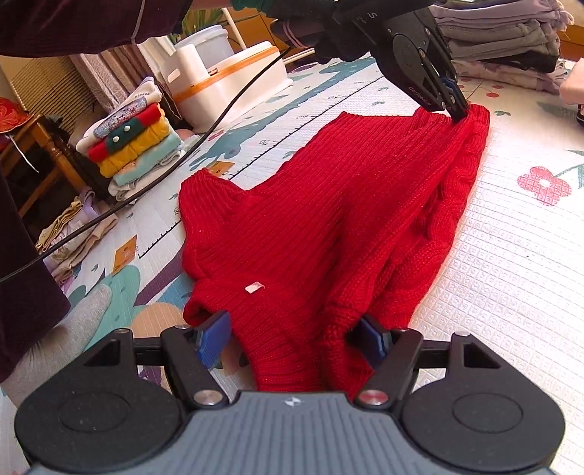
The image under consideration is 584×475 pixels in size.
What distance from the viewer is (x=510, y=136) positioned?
0.240 m

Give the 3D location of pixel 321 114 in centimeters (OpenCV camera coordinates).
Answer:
(5.6, -23.8, 50.7)

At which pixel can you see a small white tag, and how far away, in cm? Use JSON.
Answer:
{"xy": [256, 287], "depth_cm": 20.2}

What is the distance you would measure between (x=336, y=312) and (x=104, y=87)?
3.100 feet

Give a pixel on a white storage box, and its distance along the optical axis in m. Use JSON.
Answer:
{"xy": [233, 81], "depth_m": 0.751}

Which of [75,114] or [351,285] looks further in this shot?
[75,114]

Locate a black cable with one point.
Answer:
(203, 137)

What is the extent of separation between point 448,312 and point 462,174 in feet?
0.397

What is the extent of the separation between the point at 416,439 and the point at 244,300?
0.165 m

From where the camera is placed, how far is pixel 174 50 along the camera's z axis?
0.830 metres

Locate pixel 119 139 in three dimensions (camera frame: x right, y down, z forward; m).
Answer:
(-0.379, -0.221, 0.511)

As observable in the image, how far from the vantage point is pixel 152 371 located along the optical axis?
212 millimetres

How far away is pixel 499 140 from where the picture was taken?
0.796ft

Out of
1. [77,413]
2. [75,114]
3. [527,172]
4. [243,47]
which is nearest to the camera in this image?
[77,413]

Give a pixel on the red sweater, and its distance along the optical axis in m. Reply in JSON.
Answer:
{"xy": [332, 206], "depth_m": 0.252}

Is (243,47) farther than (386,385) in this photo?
Yes

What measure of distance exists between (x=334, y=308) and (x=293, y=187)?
0.184 meters

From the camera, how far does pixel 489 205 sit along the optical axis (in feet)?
0.628

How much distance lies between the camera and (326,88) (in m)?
0.648

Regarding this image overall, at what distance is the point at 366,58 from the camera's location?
803 millimetres

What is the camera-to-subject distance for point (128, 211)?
1.990 ft
